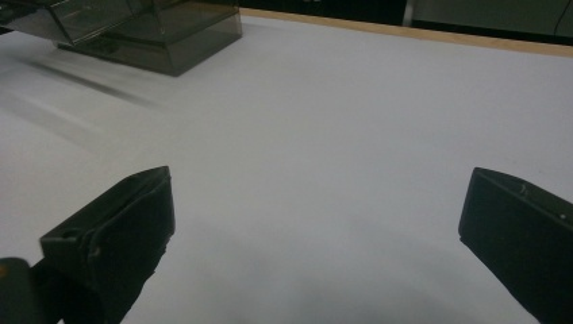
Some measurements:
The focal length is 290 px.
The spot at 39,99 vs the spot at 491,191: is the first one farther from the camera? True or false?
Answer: true
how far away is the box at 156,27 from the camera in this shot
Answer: 29.1 centimetres
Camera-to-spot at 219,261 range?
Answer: 16.8 centimetres
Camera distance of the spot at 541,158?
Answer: 21.3 centimetres
